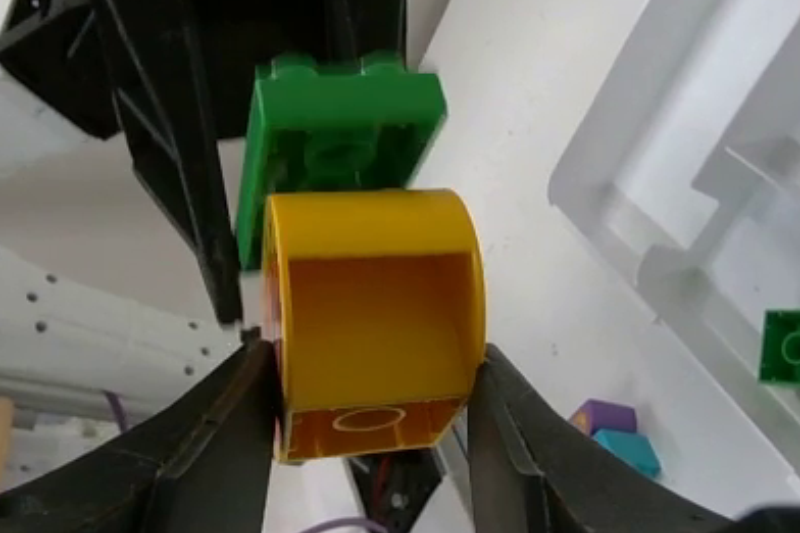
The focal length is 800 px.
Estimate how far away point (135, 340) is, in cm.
53.8
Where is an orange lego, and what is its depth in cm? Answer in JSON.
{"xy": [374, 315], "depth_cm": 13.4}
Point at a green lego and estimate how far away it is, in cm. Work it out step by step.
Location: (339, 127)
Endpoints: (243, 166), (418, 159)
Size in pixels = √((418 - 243)² + (166 - 159)²) = 175 px
True size ≈ 3.1 cm
Distance from the camera = focal length × true size / size in pixels = 800 × 3.1 / 175 = 14.2 cm
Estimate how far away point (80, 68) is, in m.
0.305
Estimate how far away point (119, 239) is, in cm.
83.5
